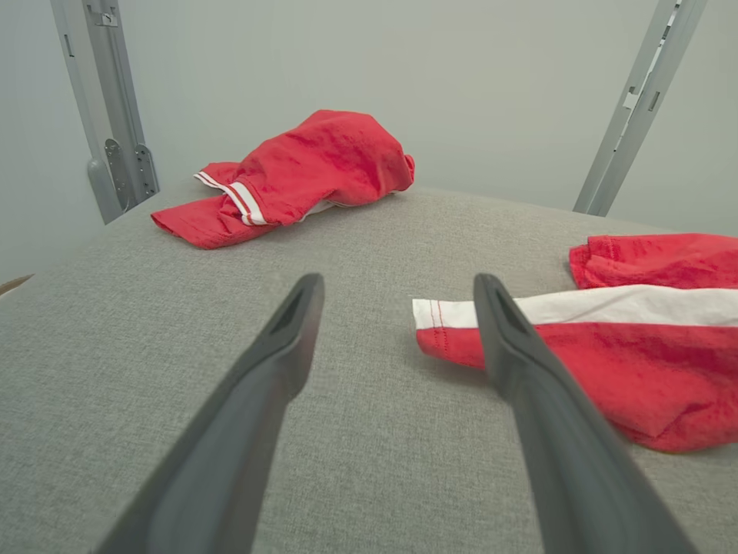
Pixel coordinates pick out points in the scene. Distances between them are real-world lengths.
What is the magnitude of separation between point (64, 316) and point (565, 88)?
0.780 m

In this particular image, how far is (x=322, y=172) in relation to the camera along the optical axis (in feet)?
1.172

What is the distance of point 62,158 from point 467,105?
2.378 ft

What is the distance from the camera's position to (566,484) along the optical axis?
57 mm

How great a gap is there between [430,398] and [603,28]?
2.343 feet

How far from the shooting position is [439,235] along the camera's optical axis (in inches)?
14.42

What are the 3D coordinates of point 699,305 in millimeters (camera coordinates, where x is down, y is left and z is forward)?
(16, -180, 194)

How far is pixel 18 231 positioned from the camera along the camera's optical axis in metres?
0.578

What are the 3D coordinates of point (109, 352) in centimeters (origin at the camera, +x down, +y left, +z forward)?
(4.6, 15.8, 23.2)

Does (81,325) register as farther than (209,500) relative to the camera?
Yes

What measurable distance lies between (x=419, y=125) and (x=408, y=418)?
0.642 metres

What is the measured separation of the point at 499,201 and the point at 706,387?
0.325m

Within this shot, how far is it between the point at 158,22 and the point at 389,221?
661 millimetres

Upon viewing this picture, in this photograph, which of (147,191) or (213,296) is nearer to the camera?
(213,296)

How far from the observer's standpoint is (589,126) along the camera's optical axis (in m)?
0.682

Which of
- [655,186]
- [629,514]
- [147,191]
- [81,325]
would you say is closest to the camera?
[629,514]

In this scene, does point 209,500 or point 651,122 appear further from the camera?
point 651,122

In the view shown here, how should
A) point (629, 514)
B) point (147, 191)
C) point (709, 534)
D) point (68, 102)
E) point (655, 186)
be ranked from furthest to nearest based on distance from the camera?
1. point (147, 191)
2. point (655, 186)
3. point (68, 102)
4. point (709, 534)
5. point (629, 514)

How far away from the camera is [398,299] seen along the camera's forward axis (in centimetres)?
28.2

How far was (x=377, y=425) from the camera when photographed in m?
0.208

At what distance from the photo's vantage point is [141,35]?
69.9 centimetres

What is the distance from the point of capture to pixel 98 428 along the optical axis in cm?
19.7

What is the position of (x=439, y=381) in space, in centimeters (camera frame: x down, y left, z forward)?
(6.3, -4.3, 23.0)
